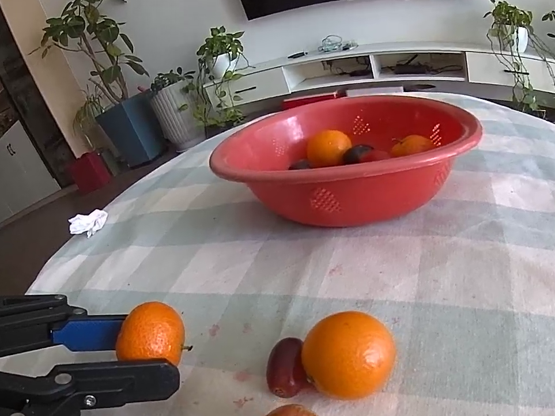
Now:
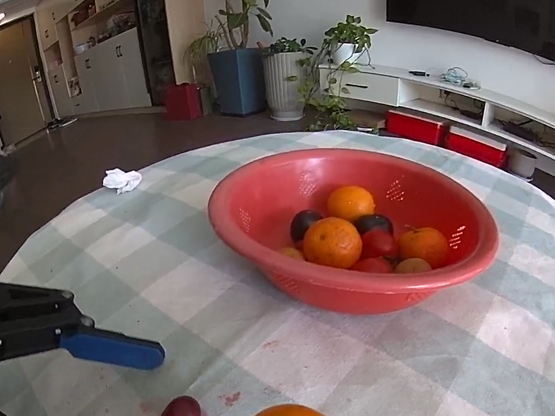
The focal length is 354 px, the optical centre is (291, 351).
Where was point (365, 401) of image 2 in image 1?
[450, 276]
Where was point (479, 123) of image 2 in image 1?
[370, 77]
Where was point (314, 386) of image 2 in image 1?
[399, 283]
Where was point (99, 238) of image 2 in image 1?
[94, 272]
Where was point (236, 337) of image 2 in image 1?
[298, 278]
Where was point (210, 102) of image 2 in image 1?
[115, 163]
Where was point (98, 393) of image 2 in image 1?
[176, 392]
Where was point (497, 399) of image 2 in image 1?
[544, 237]
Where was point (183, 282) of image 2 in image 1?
[210, 263]
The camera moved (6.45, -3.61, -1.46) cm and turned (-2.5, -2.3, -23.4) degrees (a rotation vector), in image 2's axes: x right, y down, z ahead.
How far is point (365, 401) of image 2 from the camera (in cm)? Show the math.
Same point in image 1: (450, 276)
Lens distortion: too large to triangulate
Depth by eye ≈ 18.6 cm
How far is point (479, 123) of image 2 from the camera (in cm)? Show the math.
Same point in image 1: (370, 77)
Lens distortion: too large to triangulate
Depth by eye ≈ 139.9 cm
